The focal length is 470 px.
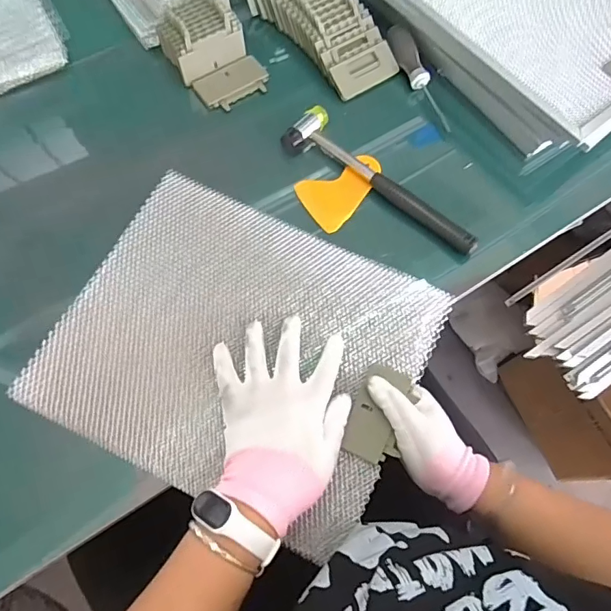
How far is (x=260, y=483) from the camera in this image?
36.0cm

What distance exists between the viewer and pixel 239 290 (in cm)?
47.5

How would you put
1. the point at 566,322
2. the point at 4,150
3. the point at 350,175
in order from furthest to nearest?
the point at 4,150 → the point at 566,322 → the point at 350,175

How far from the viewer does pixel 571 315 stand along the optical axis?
66.8cm

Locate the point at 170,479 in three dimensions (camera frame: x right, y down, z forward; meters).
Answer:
(-0.119, 0.153, 0.415)

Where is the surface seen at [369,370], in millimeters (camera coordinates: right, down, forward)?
(61, 62, 450)

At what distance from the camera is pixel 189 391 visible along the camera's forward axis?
444mm

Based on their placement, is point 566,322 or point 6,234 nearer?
point 566,322

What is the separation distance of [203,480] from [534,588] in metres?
0.268

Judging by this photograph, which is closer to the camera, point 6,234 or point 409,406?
point 409,406

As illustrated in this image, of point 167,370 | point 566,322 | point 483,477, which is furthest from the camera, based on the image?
point 566,322

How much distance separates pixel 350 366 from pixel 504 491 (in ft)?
0.559

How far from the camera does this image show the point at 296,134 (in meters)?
0.523

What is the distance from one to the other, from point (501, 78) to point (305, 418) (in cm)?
42.2

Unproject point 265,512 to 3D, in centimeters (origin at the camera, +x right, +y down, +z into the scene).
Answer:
(-3.0, 15.3, 34.9)

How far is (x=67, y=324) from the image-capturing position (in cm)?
44.5

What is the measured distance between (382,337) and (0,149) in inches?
39.83

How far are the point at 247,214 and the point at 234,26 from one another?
9.35 inches

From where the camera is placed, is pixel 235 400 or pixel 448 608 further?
pixel 235 400

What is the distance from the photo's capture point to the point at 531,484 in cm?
41.3

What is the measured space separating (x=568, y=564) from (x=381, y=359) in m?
0.219

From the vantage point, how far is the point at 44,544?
2.791ft

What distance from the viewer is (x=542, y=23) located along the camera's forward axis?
1.809 feet
